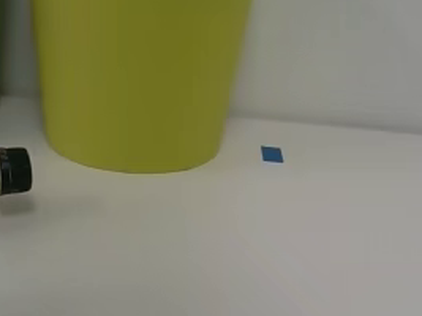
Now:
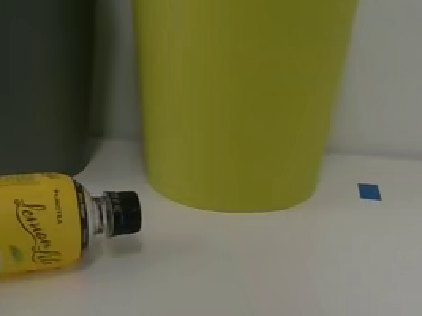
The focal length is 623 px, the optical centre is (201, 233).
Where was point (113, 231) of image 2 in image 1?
[1, 189]
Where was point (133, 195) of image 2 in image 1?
[24, 151]
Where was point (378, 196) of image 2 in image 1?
[281, 159]
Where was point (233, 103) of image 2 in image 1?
[132, 58]
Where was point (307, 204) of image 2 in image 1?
[210, 166]
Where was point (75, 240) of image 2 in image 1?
out of view
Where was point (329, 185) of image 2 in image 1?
[233, 148]
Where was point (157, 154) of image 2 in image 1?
[54, 111]
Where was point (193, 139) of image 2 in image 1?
[91, 96]
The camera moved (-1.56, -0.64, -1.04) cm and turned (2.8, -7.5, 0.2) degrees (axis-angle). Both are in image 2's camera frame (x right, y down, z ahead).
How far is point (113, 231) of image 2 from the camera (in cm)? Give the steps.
In image 1: (1, 189)
Lens distortion: small
Without the rotation = (1, 189) rotated by (-2.8, 7.5, -0.2) degrees = (88, 221)
Disparity in x = 88 − 113 = -25 px
Pixels from centre = 88 − 201 = -113 px
Depth = (focal length × move right − pixels from centre × move ahead) / disparity = (623 × (-1.56) − (-113) × (-1.04)) / (-25) = (-971.88 − 117.52) / (-25) = -1089.4 / (-25) = 43.6 cm
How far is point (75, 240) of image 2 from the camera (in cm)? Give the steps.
In image 1: out of view, so can't triangulate
Depth by eye ≈ 40.3 cm
